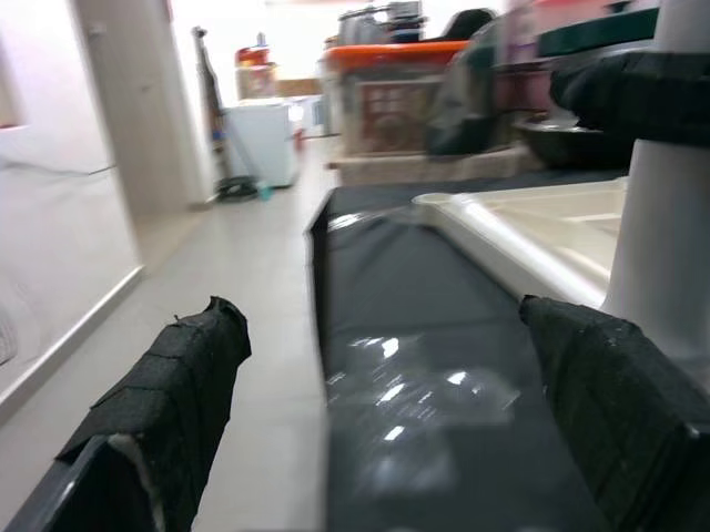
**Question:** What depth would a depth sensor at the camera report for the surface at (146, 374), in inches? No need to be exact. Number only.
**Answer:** 3

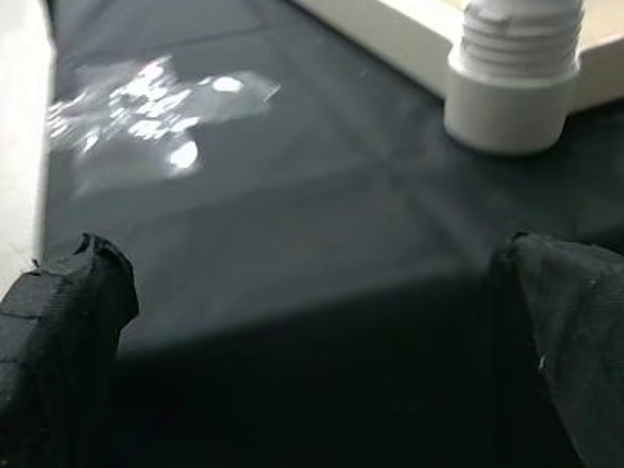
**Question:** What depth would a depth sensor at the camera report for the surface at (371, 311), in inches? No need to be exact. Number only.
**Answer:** 9

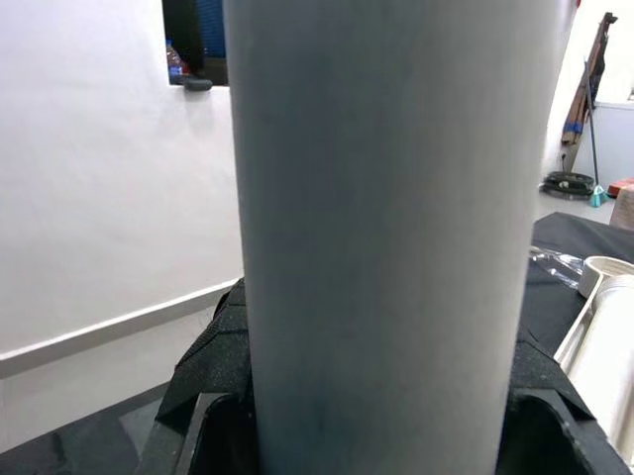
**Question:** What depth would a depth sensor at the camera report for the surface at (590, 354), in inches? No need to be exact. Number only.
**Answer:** 12

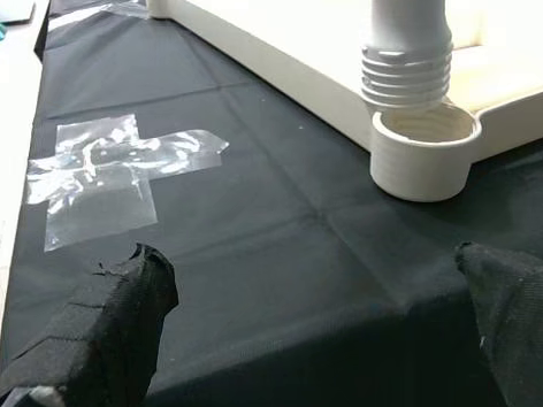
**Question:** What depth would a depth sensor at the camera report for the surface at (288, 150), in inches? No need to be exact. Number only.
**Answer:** 12

